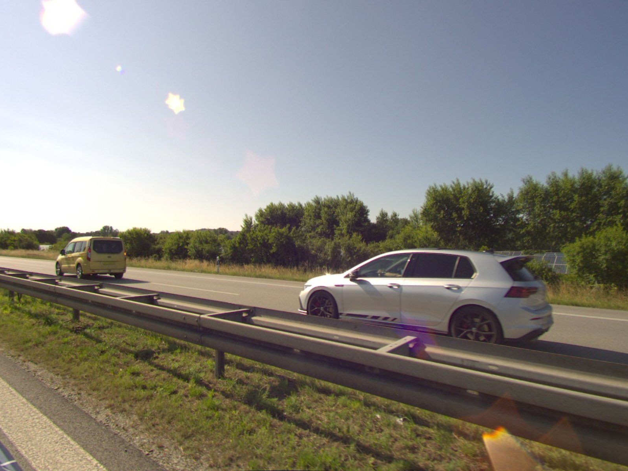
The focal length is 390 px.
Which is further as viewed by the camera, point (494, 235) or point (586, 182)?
point (494, 235)

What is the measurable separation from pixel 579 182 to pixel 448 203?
20.2 m

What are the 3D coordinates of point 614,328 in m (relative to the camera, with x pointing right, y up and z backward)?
(3.40, -1.03, -4.72)

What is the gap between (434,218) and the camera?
249 feet

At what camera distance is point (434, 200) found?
249 feet

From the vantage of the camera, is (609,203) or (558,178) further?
(558,178)

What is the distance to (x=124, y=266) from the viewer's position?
13.5 m

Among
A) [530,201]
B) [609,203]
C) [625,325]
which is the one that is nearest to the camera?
[625,325]

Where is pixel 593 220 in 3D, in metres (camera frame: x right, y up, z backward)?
(40.49, 2.06, -60.14)

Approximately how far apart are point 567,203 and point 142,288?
221 ft

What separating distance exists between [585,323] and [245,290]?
10552 millimetres

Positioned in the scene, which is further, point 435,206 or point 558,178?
point 435,206

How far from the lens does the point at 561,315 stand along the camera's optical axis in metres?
5.00

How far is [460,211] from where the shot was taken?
2939 inches

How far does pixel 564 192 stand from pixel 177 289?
6648cm

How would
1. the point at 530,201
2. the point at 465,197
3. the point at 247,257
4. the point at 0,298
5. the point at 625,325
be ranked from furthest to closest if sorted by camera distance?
the point at 465,197, the point at 530,201, the point at 247,257, the point at 0,298, the point at 625,325

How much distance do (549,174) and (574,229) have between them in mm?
9392

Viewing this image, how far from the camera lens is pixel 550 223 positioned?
64003 millimetres

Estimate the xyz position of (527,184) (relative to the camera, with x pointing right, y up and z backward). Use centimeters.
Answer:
(3579, 832, -6898)

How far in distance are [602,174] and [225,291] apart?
66.0 metres

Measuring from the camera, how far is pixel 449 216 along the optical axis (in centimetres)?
7844

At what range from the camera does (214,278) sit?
20432mm

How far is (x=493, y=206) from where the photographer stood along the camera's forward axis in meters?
78.0
